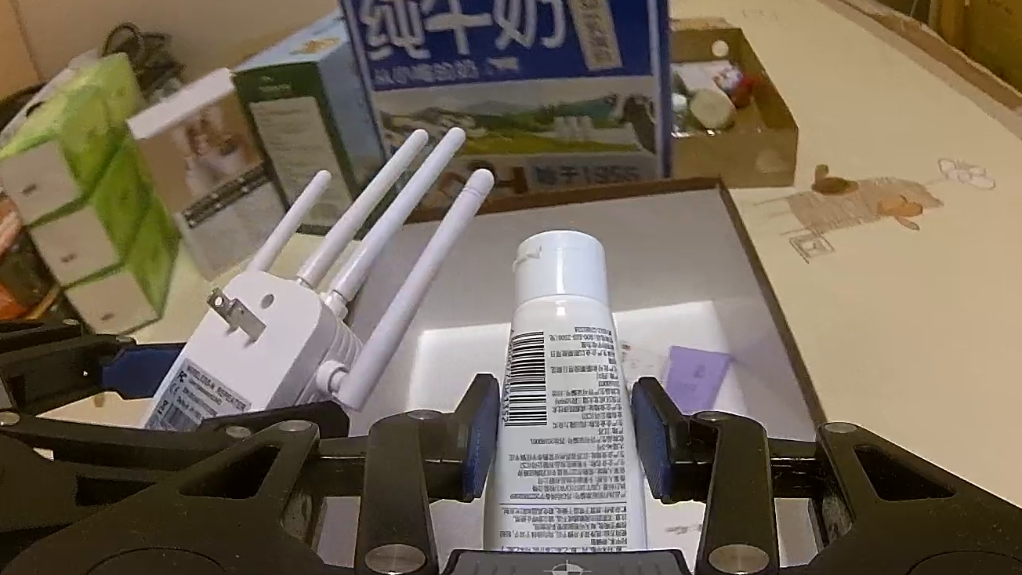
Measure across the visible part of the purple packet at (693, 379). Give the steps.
Actual size ≈ 3.9 cm
Opposite edges: (667, 371), (720, 388)
Size in the image = √((720 − 667)² + (388 − 371)²) = 56 px
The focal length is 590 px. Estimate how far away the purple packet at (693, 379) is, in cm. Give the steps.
Depth = focal length × actual size / size in the image = 590 × 3.9 / 56 = 41.1 cm
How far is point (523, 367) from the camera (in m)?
0.138
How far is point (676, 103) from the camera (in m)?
0.685
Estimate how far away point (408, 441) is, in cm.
8.6
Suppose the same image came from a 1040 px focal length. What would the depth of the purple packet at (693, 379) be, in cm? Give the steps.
Depth = focal length × actual size / size in the image = 1040 × 3.9 / 56 = 72.4 cm
